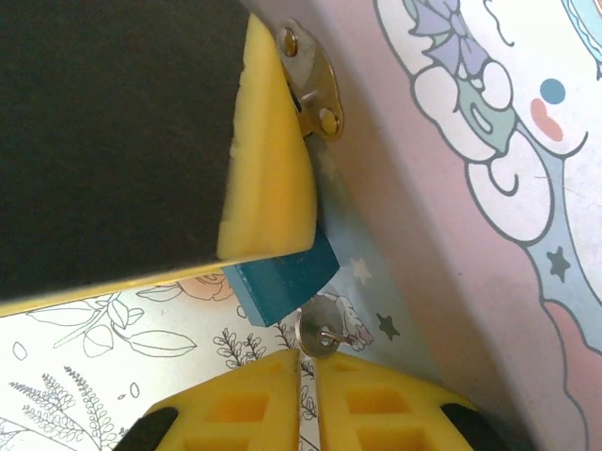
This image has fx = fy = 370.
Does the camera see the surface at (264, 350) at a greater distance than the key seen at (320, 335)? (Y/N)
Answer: Y
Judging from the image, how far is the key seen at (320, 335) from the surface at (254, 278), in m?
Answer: 0.027 m
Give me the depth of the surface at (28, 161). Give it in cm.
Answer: 2.9 cm
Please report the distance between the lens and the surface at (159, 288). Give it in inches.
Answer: 4.8 in
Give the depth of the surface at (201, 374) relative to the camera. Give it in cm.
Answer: 12.1 cm
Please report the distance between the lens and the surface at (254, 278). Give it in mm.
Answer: 70 mm
